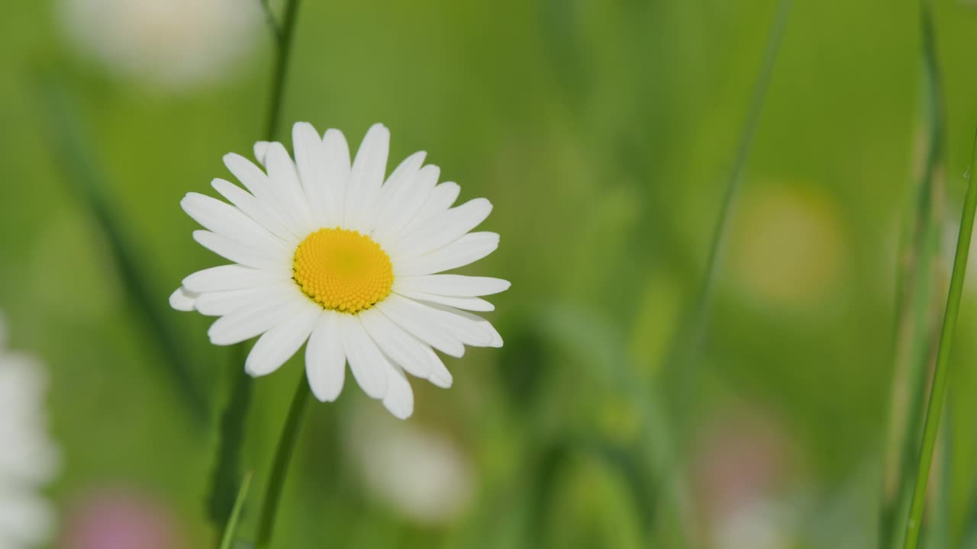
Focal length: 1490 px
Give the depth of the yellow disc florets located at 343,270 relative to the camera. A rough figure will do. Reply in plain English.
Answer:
Close to 19 centimetres.
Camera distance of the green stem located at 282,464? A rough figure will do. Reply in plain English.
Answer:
Looks like 19 centimetres.
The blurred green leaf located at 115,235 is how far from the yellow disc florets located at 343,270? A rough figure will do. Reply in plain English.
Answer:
Estimated: 9 centimetres.
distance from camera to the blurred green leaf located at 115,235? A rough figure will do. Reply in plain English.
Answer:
Its depth is about 26 centimetres.
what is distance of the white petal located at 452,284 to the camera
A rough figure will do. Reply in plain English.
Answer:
The camera is 19 centimetres from the white petal located at 452,284.
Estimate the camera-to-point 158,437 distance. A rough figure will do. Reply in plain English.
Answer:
I'd say 37 centimetres.
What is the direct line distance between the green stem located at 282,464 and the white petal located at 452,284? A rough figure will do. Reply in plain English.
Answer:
Estimated: 3 centimetres.
